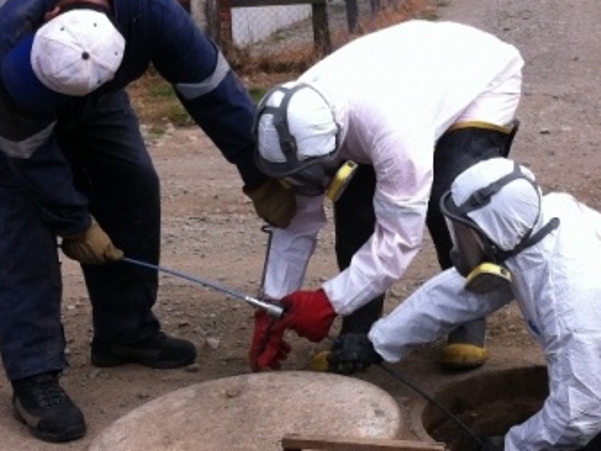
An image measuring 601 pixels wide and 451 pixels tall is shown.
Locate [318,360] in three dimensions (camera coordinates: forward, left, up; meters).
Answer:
(4.85, -0.07, -0.50)

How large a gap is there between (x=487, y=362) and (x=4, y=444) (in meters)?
1.78

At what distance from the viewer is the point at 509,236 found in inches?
152

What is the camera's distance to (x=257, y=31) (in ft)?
51.6

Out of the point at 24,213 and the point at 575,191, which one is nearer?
the point at 24,213

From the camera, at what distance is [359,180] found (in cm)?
491

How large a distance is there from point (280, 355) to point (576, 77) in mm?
7686

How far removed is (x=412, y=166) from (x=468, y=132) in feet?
1.69

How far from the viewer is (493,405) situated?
492cm

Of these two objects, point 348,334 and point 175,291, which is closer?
point 348,334

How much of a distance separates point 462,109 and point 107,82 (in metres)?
1.25

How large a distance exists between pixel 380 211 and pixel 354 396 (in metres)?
0.61

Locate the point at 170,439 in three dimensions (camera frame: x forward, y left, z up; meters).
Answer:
(4.07, 0.40, -0.66)

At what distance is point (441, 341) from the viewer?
5.20m

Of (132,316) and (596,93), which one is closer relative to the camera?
(132,316)

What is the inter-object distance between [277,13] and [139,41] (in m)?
12.4

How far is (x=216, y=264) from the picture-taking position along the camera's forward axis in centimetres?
636

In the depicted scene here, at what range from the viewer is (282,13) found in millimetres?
16710

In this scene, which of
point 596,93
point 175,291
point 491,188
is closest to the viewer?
point 491,188

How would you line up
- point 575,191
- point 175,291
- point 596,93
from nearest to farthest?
point 175,291
point 575,191
point 596,93

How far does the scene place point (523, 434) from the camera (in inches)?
162

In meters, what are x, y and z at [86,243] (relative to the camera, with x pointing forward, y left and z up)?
(4.37, 0.71, -0.06)

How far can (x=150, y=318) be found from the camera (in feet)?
16.8
